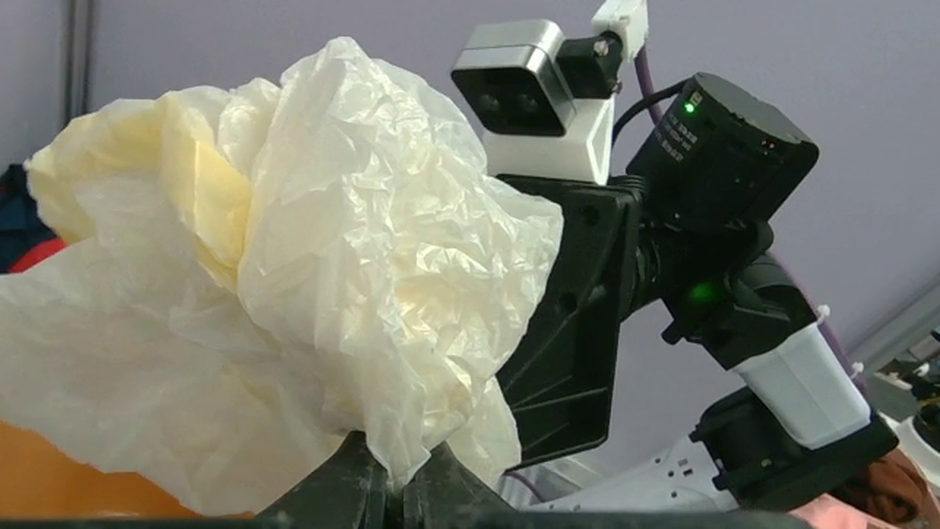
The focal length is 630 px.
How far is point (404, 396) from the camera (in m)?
0.110
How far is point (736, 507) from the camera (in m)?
0.518
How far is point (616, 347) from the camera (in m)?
0.242
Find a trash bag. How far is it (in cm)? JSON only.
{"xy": [282, 301], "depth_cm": 11.6}
